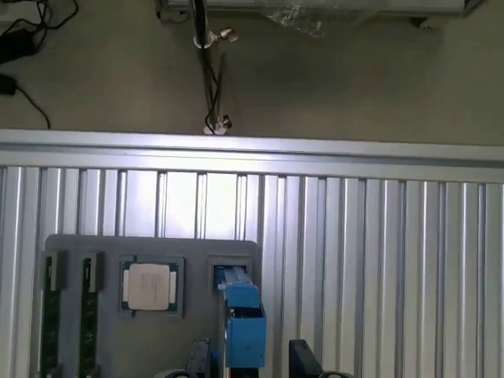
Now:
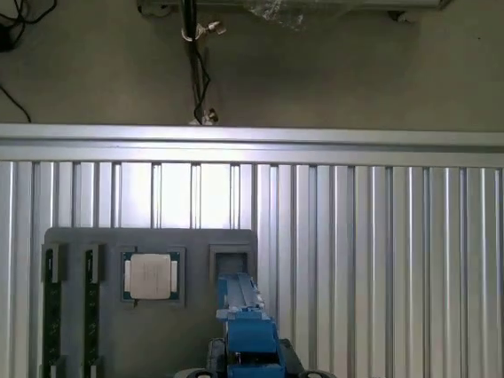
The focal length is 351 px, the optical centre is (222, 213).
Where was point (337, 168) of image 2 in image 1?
[348, 180]
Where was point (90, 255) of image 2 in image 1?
[89, 264]
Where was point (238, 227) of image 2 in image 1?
[242, 238]
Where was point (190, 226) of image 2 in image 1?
[194, 236]
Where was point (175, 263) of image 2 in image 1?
[174, 274]
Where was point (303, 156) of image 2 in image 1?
[313, 168]
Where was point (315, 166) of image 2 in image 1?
[324, 178]
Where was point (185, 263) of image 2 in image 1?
[183, 275]
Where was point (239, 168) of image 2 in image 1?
[246, 178]
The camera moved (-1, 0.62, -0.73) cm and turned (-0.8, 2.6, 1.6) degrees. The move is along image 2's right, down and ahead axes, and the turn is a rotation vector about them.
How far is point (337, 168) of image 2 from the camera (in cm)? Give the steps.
Match in image 1: (348, 180)
Lens distortion: small
With the camera's turn undone = (348, 180) rotated by (0.8, -2.6, -1.6) degrees = (329, 172)
Shift in x = 329 - 337 = -8 px, too small to triangulate
Depth ~ 35.8 cm
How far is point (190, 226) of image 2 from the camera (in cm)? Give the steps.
Match in image 1: (194, 236)
Lens distortion: small
With the camera's turn undone = (194, 236) rotated by (0.8, -2.6, -1.6) degrees = (179, 232)
Shift in x = 179 - 190 = -11 px
Pixels from centre = 179 - 222 = -43 px
Depth = (focal length * move right - pixels from centre * move ahead) / shift = (351 * (-1) - (-43) * (-0.73)) / (-11) = (-351 - 31.39) / (-11) = -382.39 / (-11) = 34.8 cm
